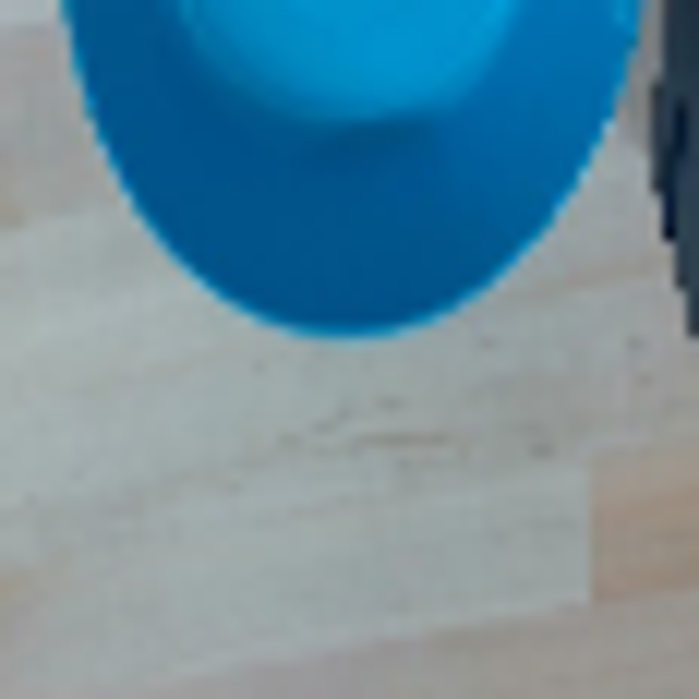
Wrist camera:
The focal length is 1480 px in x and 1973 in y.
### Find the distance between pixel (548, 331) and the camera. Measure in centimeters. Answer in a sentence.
In this image, the depth of pixel (548, 331) is roughly 36.7 cm.

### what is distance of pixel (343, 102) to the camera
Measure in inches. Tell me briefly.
Pixel (343, 102) has a depth from the camera of 13.3 in.

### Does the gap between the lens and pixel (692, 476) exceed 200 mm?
yes

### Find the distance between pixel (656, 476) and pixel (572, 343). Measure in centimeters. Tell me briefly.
The distance of pixel (656, 476) from pixel (572, 343) is about 3.7 cm.

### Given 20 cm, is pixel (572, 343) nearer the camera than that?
no

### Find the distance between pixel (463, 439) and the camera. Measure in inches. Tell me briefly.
Pixel (463, 439) appears at a camera distance of 14.8 in.

